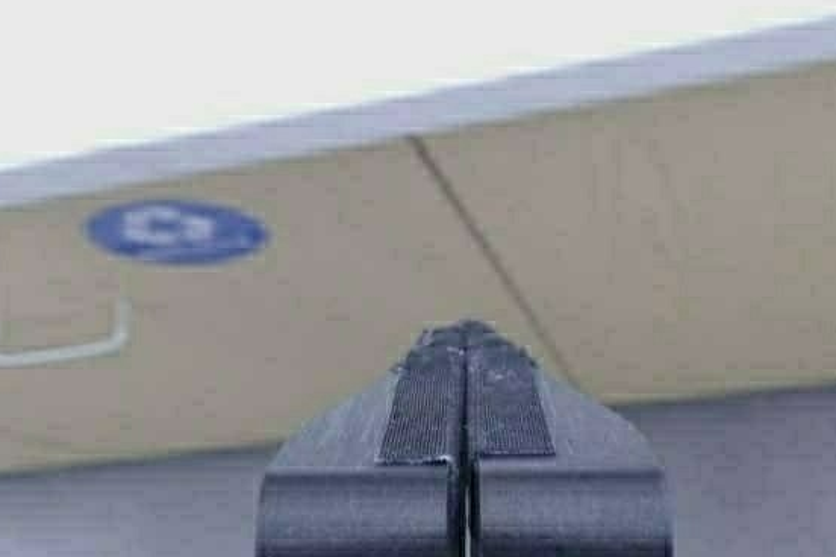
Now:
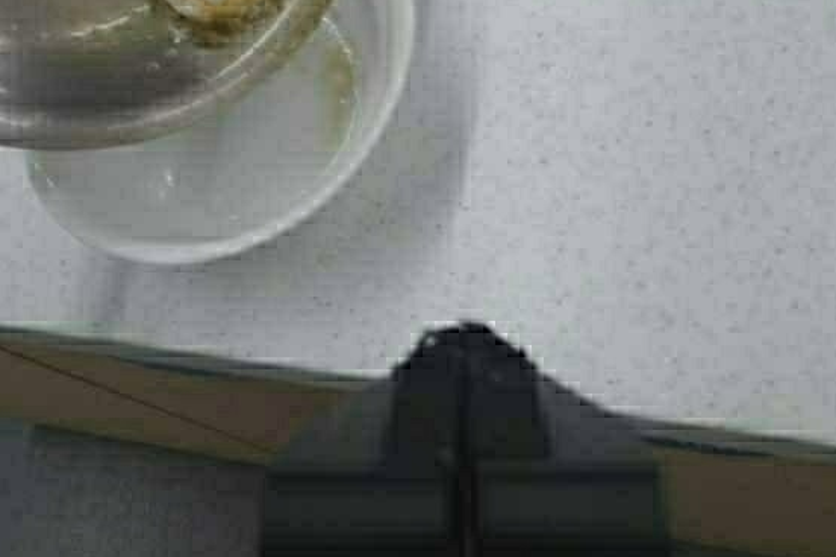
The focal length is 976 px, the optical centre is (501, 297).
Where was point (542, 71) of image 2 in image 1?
out of view
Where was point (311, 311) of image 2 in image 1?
out of view
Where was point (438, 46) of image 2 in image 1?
out of view
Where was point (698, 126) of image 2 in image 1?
out of view
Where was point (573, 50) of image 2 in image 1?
out of view
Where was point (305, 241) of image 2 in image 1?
out of view
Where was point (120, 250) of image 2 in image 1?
out of view
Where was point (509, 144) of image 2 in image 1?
out of view
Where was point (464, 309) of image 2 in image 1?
out of view
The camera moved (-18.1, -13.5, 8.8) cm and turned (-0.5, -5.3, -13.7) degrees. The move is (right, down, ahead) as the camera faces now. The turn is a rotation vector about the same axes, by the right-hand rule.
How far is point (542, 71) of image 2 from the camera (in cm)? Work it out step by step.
Same point in image 1: out of view, so can't triangulate
Depth ≈ 35.3 cm
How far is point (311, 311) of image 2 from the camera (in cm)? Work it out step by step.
Same point in image 1: out of view, so can't triangulate
Depth ≈ 34.5 cm
